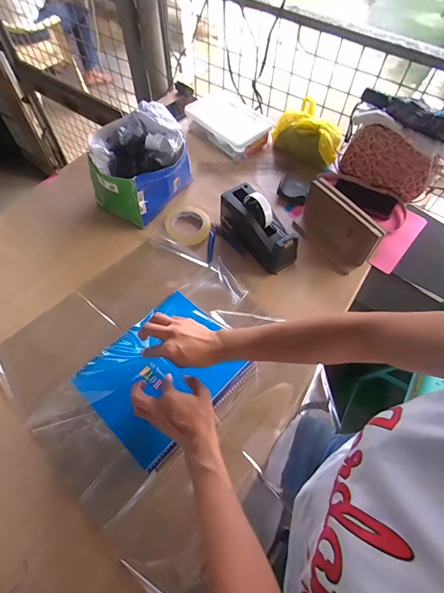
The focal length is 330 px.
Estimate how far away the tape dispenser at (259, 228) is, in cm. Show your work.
Edges: (225, 191), (291, 264)
Actual span ≈ 22.0 cm
Span in pixels = √((291 − 225)² + (264 − 191)²) = 98 px
Depth = focal length × actual span ÷ span in pixels = 330 × 22.0 ÷ 98 = 74.1 cm
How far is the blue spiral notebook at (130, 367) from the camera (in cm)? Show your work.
Edges: (104, 423), (221, 327)
Actual span ≈ 26.8 cm
Span in pixels = √((221 − 104)² + (423 − 327)²) = 151 px
Depth = focal length × actual span ÷ span in pixels = 330 × 26.8 ÷ 151 = 58.6 cm
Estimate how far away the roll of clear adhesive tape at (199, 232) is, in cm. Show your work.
Edges: (164, 226), (211, 226)
Actual span ≈ 11.3 cm
Span in pixels = 211 − 164 = 47 px
Depth = focal length × actual span ÷ span in pixels = 330 × 11.3 ÷ 47 = 79.3 cm
